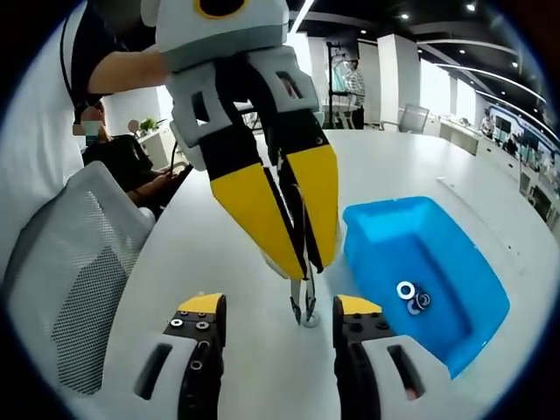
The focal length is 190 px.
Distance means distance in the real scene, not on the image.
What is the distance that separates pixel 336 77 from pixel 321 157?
6.361 ft

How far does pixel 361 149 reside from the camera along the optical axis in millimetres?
451

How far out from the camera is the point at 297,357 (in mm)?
108

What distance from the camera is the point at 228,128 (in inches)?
2.77

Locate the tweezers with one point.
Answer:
[302,302]

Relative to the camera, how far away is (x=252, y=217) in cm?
6.7

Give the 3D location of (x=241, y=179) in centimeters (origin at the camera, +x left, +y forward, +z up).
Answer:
(1.4, 6.7, 1.3)

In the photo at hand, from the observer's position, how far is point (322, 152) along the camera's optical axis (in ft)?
0.234

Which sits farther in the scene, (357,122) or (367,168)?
(357,122)

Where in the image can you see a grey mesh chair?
(79, 262)

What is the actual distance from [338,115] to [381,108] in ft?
8.248

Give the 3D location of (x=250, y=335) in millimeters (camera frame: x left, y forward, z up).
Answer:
(25, 125, -98)

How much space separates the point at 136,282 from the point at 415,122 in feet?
9.017

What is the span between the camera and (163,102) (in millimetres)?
3007

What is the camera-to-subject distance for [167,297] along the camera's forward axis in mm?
153

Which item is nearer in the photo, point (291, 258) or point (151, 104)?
point (291, 258)

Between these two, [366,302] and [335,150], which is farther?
[335,150]

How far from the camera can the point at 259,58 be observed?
0.080 meters

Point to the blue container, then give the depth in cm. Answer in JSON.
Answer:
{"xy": [385, 237], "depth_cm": 18.5}

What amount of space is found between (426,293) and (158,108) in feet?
15.591
